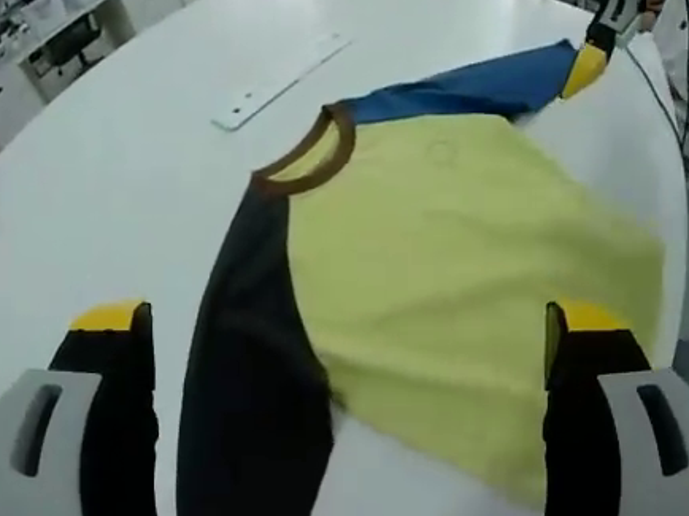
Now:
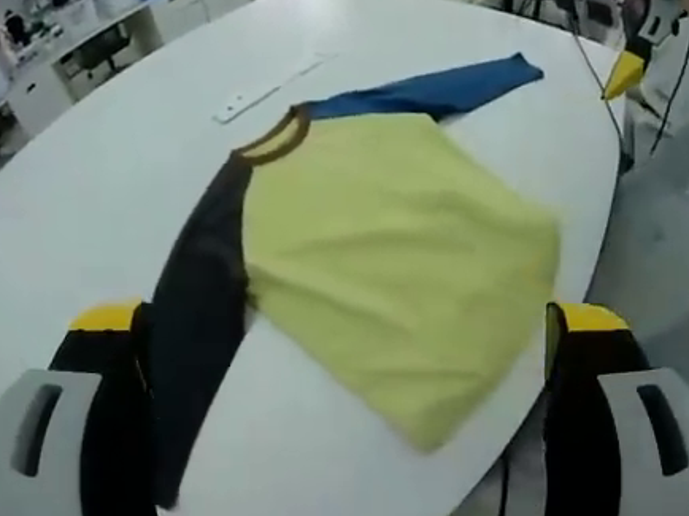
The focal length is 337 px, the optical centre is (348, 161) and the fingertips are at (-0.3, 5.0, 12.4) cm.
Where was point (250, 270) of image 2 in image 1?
[323, 358]
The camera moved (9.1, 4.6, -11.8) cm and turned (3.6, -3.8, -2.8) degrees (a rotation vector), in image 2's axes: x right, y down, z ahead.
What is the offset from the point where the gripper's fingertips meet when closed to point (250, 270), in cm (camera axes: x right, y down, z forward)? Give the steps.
Match in image 1: (323, 358)
Lens distortion: too large to triangulate
Depth ≈ 32.9 cm
Right of the camera ≈ -10.3 cm
Down from the camera ≈ 11.4 cm
From the fingertips = (right, down, depth) - fingertips = (-10.3, 11.4, 32.9) - (-0.3, 5.0, 12.4) = (-10.0, 6.4, 20.5) cm
Between the fingers? no
